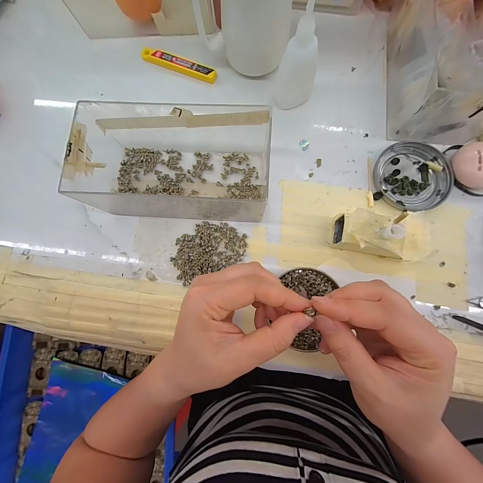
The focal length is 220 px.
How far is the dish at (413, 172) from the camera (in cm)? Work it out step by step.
Edge pixels: (372, 176), (453, 176)
Physical span ~ 9.1 cm
Apparent span = 453 - 372 = 81 px
Depth = focal length * physical span / apparent span = 220 * 9.1 / 81 = 24.7 cm
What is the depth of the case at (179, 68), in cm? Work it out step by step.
Edge pixels: (141, 51), (216, 77)
Physical span ~ 10.2 cm
Apparent span = sqrt((216 - 141)**2 + (77 - 51)**2) = 79 px
Depth = focal length * physical span / apparent span = 220 * 10.2 / 79 = 28.4 cm
